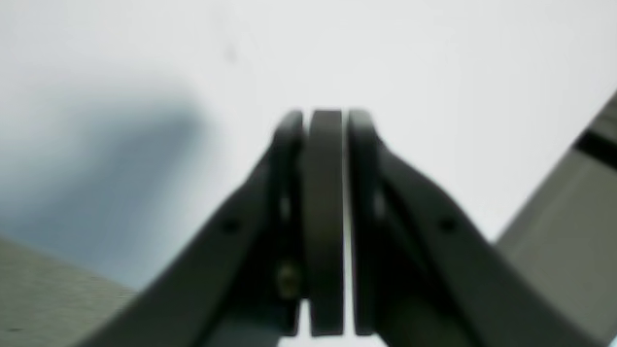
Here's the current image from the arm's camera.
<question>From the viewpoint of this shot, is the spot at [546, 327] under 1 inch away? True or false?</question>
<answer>false</answer>
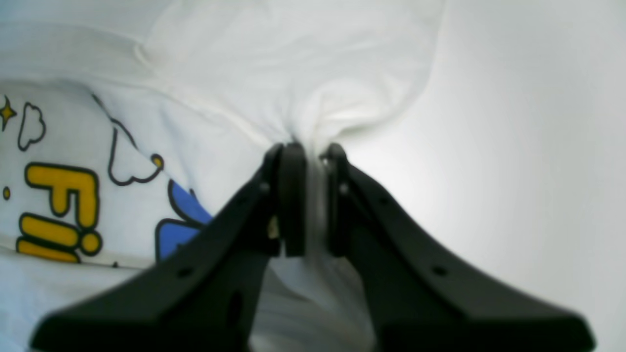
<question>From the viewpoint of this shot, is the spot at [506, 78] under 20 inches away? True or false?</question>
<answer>true</answer>
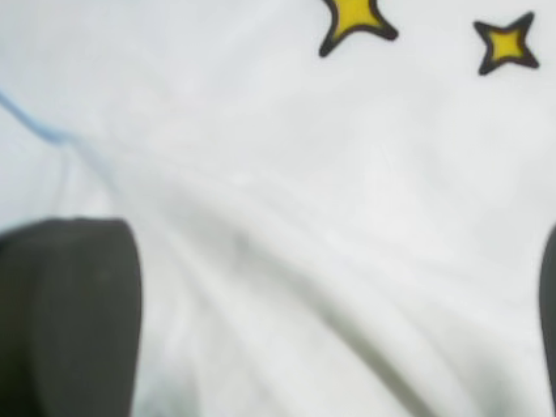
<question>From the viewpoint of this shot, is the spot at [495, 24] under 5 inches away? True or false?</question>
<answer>false</answer>
